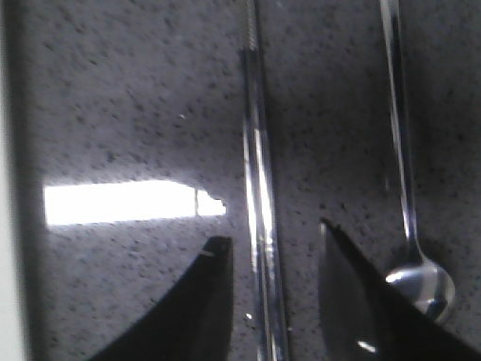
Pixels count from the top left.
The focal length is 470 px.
**If the spoon at pixel (419, 278) is towed to the left on screen, is it being pulled toward the slim silver utensil handle at pixel (270, 326)?**
yes

**If a text caption were centered exactly between the slim silver utensil handle at pixel (270, 326) and the spoon at pixel (419, 278), on which side of the caption would the slim silver utensil handle at pixel (270, 326) be: left or right?**
left

